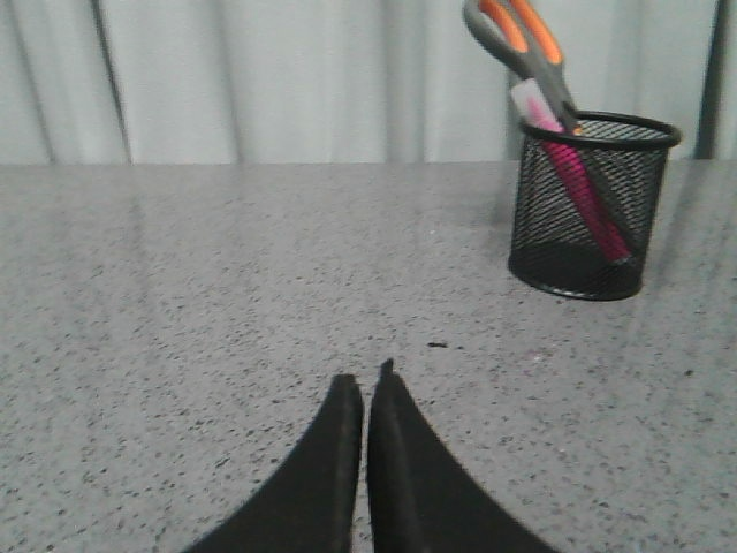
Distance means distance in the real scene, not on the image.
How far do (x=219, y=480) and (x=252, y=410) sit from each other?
3.8cm

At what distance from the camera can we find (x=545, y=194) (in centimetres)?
33.0

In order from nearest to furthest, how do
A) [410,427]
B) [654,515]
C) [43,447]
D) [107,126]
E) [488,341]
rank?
1. [410,427]
2. [654,515]
3. [43,447]
4. [488,341]
5. [107,126]

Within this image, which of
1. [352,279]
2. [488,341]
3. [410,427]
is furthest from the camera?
[352,279]

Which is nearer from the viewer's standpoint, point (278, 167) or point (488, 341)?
point (488, 341)

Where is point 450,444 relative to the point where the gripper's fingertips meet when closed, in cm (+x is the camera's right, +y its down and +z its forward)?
(3.2, 4.1, 10.7)

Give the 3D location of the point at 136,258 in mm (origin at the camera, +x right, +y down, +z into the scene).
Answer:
(-152, 3, 373)

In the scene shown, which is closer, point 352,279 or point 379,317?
point 379,317

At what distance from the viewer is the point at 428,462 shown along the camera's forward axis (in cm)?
8.1

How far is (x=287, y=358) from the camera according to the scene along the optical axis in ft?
0.894

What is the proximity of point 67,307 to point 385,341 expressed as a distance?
0.576 ft

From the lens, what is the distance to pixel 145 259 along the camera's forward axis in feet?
1.218

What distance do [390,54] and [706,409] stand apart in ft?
1.446

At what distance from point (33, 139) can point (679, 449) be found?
0.577 meters

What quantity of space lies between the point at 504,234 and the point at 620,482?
0.787 ft

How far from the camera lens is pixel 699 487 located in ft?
0.677

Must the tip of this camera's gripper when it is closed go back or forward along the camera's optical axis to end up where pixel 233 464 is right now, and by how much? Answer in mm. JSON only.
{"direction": "forward", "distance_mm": 94}

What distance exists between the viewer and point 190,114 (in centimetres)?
55.0

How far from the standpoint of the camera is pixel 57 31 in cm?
51.0

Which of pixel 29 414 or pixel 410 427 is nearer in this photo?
pixel 410 427

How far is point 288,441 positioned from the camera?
22.2 cm

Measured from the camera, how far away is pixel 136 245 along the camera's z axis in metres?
0.390

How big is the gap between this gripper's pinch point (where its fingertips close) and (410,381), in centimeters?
14.5

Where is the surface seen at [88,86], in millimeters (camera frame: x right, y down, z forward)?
(-261, -155, 532)

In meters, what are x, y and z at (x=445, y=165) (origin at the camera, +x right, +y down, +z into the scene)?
(0.080, -0.093, 0.598)

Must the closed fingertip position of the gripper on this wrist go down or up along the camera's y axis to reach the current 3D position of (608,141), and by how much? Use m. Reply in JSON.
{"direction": "up", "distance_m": 0.091}

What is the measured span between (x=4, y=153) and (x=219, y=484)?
487 millimetres
